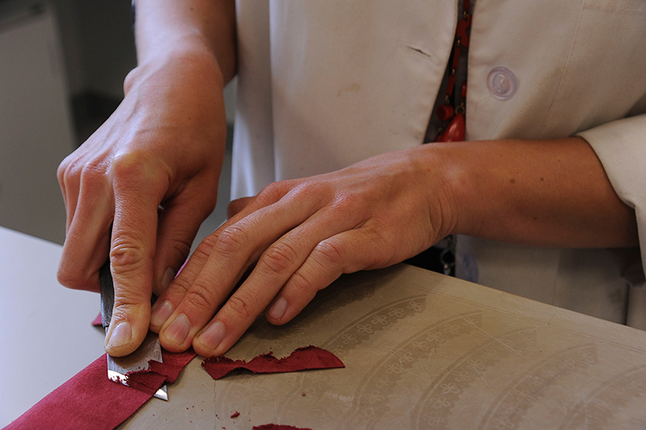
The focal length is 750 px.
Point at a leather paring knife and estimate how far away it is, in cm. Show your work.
Pixel: (140, 352)
Endpoints: (100, 269), (157, 397)
Size in pixels = sqrt((157 - 100)^2 + (397 - 269)^2) = 140 px
Real size: about 6.8 cm
Depth = focal length * real size / size in pixels = 750 * 6.8 / 140 = 36.4 cm
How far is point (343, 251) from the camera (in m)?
0.396
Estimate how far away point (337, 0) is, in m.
0.482
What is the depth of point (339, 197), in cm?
41.6
